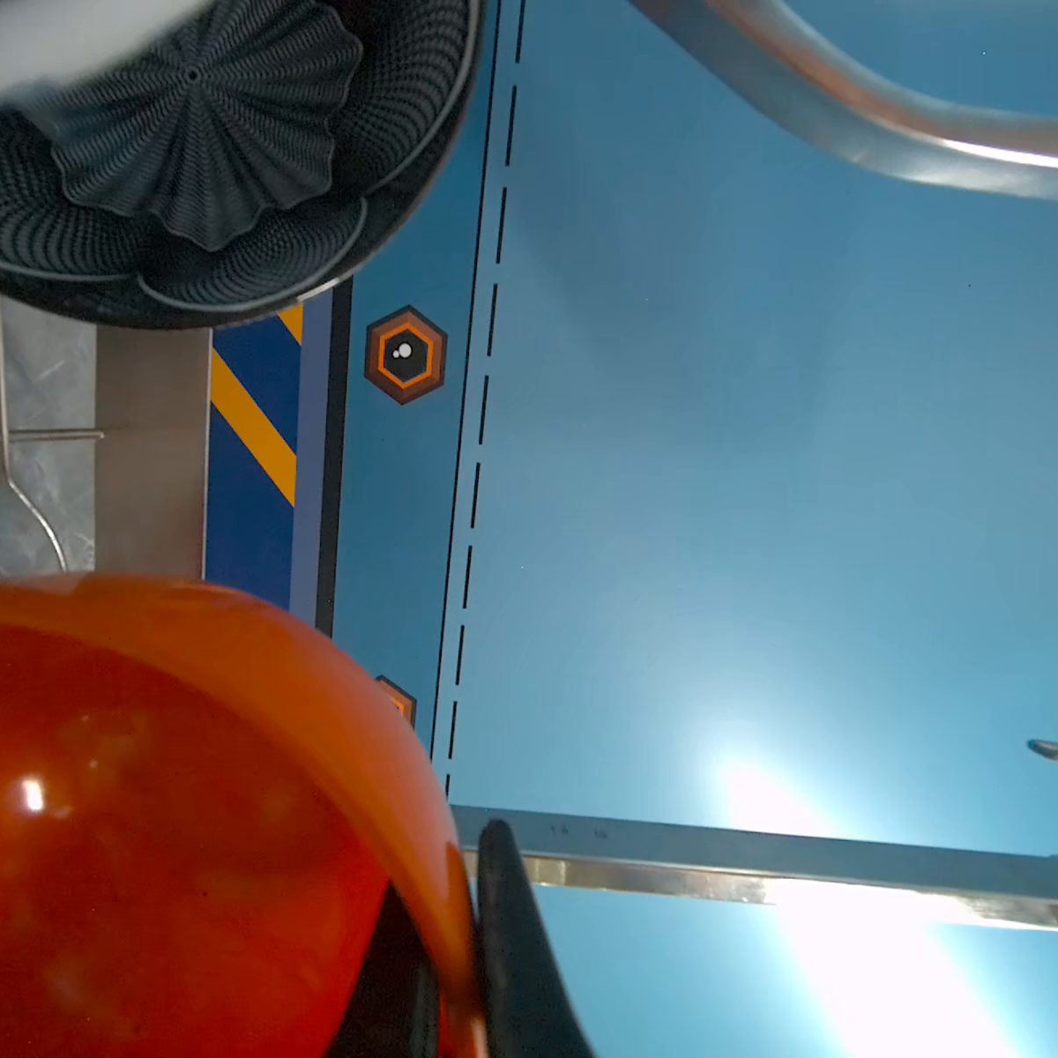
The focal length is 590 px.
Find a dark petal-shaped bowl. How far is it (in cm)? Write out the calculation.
Location: (193, 137)
Edges: (74, 201), (360, 50)
Apparent size = sqrt((360 - 74)^2 + (201 - 50)^2) = 323 px
Real size ≈ 6.9 cm
Depth = focal length * real size / apparent size = 590 * 6.9 / 323 = 12.6 cm
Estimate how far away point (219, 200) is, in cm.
13.6
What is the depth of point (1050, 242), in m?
0.30
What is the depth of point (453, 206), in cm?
30.8
